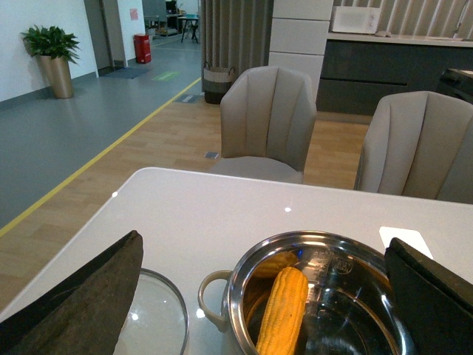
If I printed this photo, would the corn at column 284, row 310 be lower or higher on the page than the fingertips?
lower
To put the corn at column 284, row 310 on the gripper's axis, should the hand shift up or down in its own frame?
down
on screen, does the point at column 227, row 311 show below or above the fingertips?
below
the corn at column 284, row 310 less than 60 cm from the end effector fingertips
yes
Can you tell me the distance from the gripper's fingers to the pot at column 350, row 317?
386 mm
